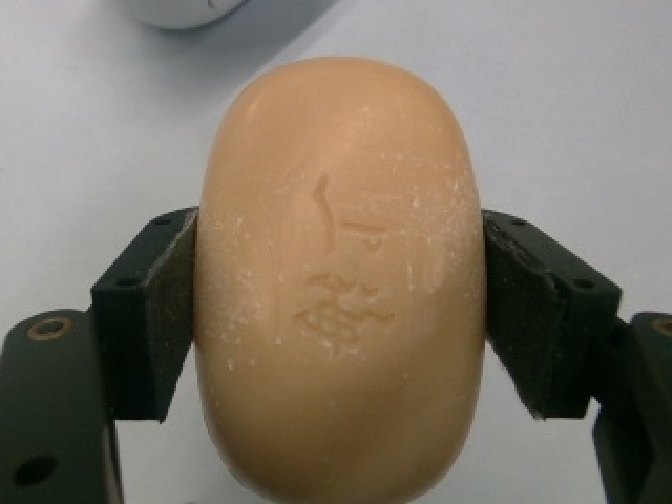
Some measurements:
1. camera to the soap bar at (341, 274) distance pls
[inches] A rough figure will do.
Roughly 3 inches.
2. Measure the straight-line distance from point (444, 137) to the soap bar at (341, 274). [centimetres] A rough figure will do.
Roughly 3 centimetres.
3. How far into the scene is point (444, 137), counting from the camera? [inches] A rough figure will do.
Roughly 3 inches.
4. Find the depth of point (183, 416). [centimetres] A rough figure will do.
Roughly 17 centimetres.
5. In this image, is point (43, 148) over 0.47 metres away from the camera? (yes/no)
No.
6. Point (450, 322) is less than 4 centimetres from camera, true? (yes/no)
No.
